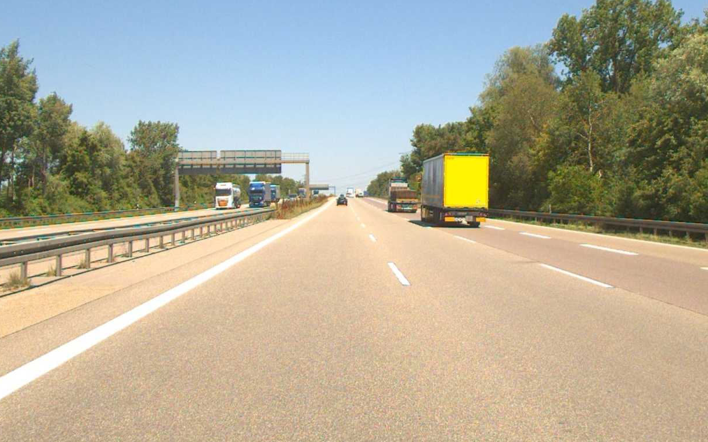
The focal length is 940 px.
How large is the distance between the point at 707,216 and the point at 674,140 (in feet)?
22.0

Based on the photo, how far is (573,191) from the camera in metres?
62.2

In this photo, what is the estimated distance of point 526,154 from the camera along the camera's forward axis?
7784 cm

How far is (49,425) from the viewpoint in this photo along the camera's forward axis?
639 centimetres

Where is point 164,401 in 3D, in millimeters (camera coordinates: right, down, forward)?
(-1421, 1290, 7126)

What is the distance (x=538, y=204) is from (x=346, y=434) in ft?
226

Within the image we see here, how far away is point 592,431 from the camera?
625 cm

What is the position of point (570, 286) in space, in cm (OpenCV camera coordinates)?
(394, 115, 1696)

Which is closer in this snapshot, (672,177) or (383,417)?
(383,417)

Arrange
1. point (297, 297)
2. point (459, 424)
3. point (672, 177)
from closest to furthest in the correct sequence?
point (459, 424) < point (297, 297) < point (672, 177)

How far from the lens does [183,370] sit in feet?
27.5

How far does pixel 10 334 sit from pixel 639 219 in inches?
1425

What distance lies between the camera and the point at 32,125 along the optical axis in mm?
76218

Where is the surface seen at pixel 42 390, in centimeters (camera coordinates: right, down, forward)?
(-247, 128, 758)

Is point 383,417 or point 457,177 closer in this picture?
point 383,417

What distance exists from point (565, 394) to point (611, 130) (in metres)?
51.7

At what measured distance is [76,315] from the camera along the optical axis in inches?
479

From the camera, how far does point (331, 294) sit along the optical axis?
15.2 m

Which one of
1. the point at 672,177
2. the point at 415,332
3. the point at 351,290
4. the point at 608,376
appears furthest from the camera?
the point at 672,177

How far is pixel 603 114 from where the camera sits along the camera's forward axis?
60.8 metres

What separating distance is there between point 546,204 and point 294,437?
62.5m

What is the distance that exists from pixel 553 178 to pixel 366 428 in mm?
59095

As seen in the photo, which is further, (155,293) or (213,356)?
(155,293)
